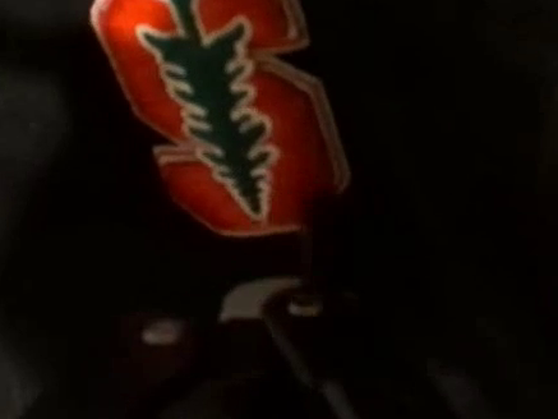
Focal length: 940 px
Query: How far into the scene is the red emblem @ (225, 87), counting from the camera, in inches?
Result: around 5.5 inches
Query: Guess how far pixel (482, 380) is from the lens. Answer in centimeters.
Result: around 15.2 centimeters
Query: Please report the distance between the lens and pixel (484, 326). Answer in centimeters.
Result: around 15.0 centimeters
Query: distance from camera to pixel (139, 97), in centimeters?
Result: around 14.2 centimeters
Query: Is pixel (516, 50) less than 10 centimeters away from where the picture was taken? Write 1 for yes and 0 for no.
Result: 0
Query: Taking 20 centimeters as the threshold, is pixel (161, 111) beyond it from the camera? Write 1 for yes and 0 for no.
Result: 0
